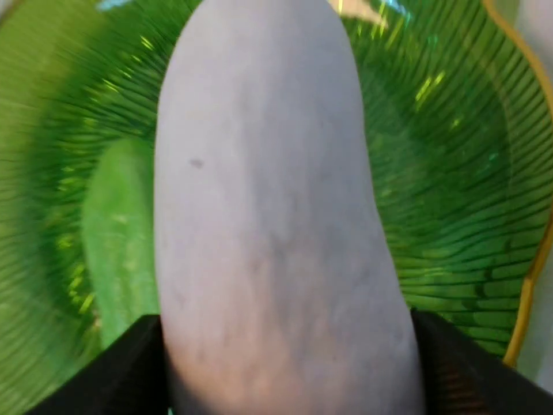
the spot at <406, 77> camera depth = 22.7 cm.
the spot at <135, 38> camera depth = 24.5 cm.
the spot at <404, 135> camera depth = 22.7 cm.
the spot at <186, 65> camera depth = 10.4 cm.
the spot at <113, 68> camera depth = 24.5 cm.
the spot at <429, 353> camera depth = 10.8 cm.
